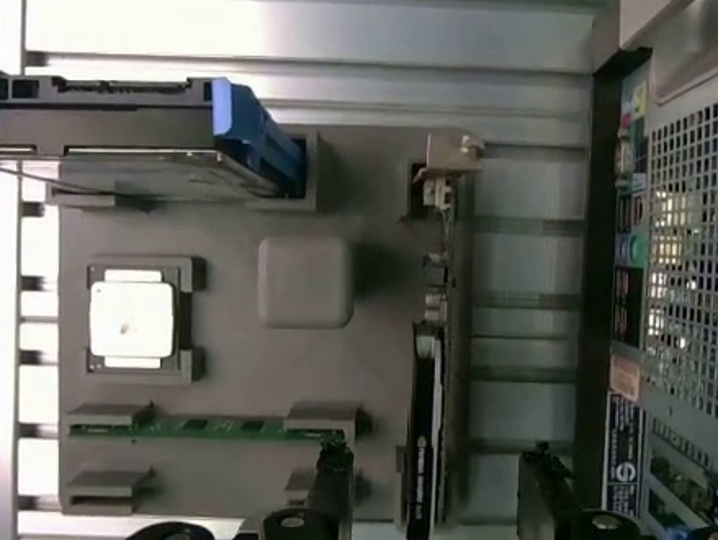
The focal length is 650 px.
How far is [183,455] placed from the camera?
350 mm

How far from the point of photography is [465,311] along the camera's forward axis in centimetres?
33.9

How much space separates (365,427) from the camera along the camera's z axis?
0.35 metres

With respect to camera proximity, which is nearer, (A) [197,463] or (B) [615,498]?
(B) [615,498]

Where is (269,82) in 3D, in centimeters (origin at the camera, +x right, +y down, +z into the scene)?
(-4.8, -10.0, 34.8)

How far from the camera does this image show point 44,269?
35.8 centimetres

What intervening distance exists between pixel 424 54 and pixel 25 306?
0.834ft

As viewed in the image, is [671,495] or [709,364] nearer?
[709,364]

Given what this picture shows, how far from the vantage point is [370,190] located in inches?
13.42

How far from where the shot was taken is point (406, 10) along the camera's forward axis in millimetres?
341

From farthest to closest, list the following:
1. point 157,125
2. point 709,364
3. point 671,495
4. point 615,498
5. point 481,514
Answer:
1. point 481,514
2. point 615,498
3. point 671,495
4. point 709,364
5. point 157,125

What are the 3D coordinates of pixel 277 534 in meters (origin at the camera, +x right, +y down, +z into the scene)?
(-0.012, 0.040, 0.099)

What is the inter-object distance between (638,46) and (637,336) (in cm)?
13.1

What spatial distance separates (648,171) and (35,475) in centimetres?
35.4

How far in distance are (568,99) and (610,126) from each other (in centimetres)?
3.1

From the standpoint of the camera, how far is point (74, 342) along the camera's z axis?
0.35 m

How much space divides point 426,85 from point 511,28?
55 mm

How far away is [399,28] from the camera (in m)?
0.34

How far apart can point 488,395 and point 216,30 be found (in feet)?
0.80

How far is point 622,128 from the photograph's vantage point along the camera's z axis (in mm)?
311

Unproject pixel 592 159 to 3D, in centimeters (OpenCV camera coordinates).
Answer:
(11.9, -5.6, 32.1)

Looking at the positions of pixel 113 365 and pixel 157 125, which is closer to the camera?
pixel 157 125

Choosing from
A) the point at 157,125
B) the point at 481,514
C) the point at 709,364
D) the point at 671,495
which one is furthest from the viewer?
the point at 481,514
